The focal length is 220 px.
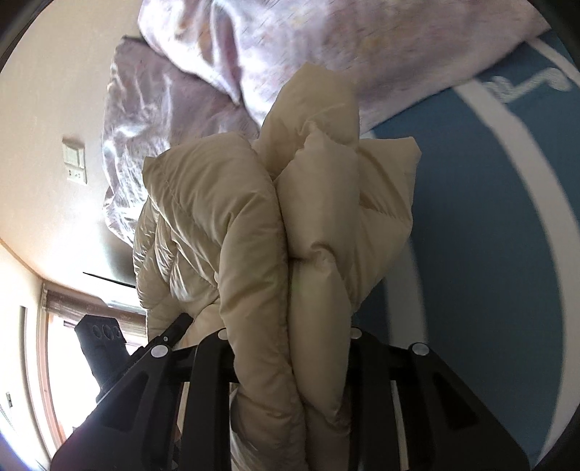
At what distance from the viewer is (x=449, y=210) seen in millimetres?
120

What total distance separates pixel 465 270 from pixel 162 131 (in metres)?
0.388

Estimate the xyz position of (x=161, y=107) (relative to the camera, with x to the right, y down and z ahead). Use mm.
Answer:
(-191, -193, 256)

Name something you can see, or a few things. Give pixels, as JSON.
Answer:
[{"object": "window", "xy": [65, 368]}, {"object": "wall switch", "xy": [74, 163]}]

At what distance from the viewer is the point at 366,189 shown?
0.322 feet

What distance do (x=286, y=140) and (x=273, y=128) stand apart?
0.011 m

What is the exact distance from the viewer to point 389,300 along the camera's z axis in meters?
0.141

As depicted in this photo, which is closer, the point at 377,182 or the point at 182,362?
the point at 182,362

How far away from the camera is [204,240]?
89 millimetres

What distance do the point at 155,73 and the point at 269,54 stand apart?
198 mm

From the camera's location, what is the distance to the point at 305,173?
0.073 meters

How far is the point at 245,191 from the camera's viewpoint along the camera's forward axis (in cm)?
7.5

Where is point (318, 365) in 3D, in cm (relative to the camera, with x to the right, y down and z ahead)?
(0.8, 3.8, 5.8)

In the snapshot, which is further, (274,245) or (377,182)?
(377,182)

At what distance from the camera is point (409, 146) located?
10.6cm

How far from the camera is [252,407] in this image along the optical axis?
5.5cm

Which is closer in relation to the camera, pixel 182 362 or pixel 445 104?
pixel 182 362

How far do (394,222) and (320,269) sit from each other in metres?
0.055
